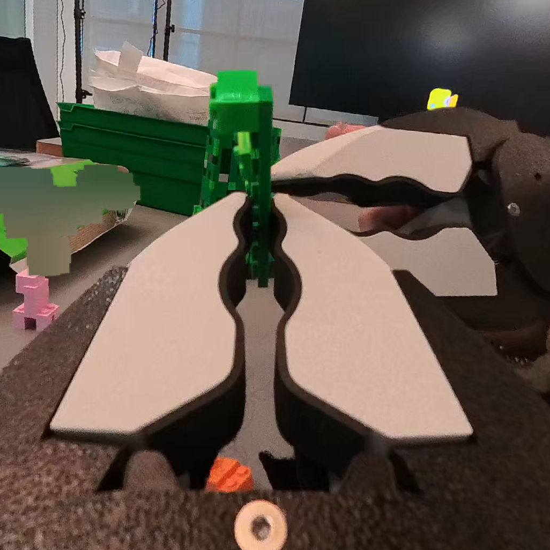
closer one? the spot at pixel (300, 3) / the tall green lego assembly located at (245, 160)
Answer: I'd say the tall green lego assembly located at (245, 160).
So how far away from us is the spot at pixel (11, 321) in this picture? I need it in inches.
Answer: The depth is 11.6 inches.
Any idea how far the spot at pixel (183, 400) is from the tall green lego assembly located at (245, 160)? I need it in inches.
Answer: Approximately 2.5 inches.
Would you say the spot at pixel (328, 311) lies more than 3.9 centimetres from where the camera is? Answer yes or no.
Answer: yes
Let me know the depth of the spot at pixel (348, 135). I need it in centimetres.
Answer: Looks like 16.4 centimetres.
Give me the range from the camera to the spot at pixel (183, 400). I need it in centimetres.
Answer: 7.0 centimetres.
